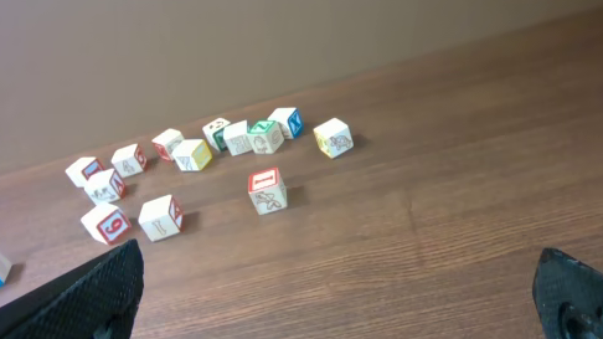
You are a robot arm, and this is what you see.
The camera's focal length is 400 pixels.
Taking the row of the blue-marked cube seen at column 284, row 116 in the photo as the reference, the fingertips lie below it.
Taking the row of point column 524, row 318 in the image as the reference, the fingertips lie above it.
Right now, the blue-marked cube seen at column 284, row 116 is 16.5 inches from the gripper tips.
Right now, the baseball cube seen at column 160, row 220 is 13.9 inches from the gripper tips.
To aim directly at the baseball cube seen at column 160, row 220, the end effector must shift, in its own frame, down.
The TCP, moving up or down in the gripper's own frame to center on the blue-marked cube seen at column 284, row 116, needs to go 5.3 inches down.
